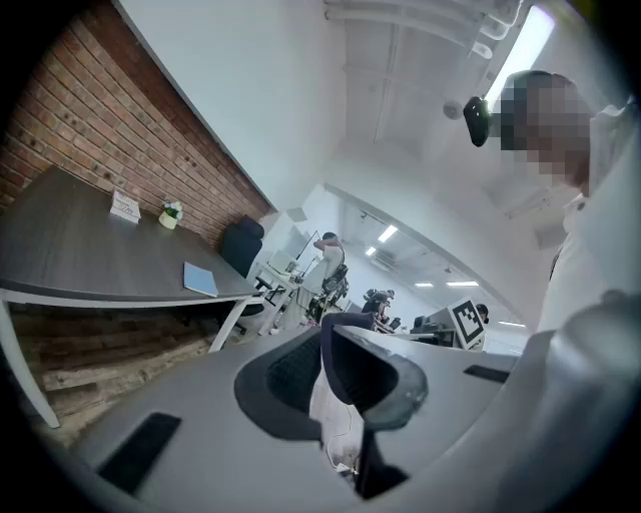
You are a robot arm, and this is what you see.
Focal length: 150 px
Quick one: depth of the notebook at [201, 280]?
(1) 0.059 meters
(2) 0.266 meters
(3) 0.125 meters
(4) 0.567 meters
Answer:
(4)
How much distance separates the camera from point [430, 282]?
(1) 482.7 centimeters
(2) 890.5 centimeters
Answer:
(1)
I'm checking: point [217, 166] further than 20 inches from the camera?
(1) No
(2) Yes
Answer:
(2)
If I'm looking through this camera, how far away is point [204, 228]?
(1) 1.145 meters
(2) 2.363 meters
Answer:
(1)
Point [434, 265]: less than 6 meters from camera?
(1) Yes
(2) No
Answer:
(1)
